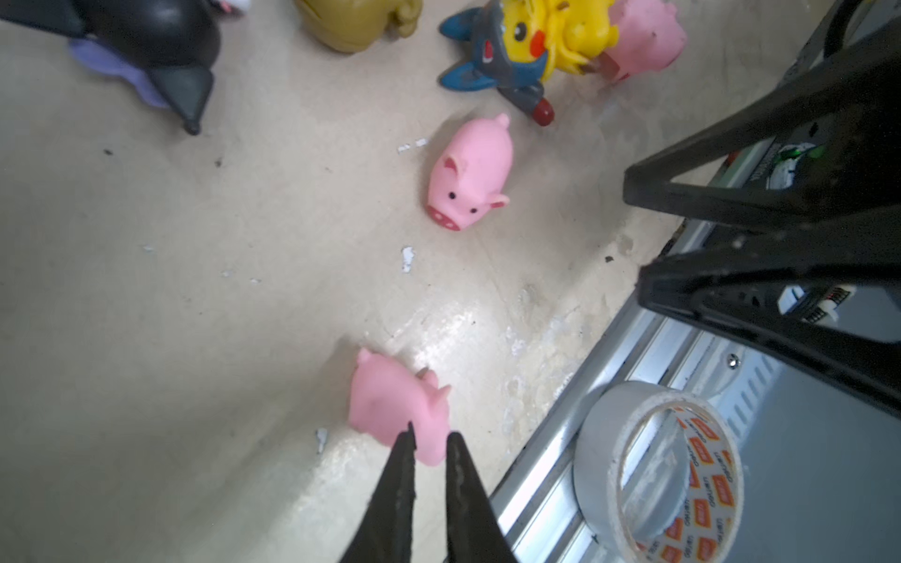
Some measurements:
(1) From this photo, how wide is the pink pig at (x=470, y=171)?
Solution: 32 mm
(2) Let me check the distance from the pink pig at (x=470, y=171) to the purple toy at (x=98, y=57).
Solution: 127 mm
